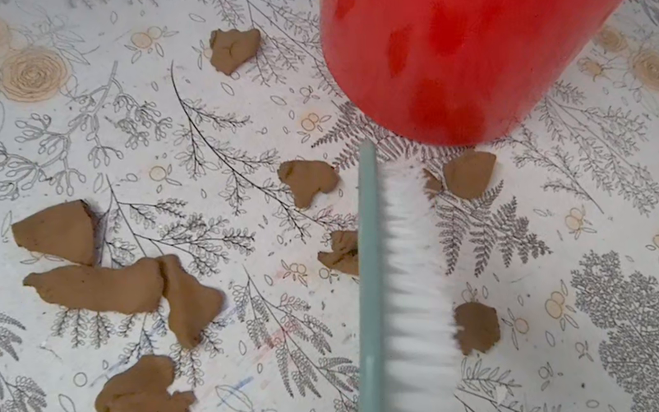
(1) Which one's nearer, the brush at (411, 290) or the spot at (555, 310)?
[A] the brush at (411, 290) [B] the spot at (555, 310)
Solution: [A] the brush at (411, 290)
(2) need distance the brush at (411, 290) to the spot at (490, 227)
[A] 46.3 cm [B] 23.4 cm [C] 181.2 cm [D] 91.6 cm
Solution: [B] 23.4 cm
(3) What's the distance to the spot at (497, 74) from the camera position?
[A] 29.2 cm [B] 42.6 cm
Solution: [A] 29.2 cm
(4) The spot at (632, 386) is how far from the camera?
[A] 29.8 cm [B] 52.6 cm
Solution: [A] 29.8 cm
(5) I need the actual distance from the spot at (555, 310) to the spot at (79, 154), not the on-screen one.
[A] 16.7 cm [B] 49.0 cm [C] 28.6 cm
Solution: [C] 28.6 cm
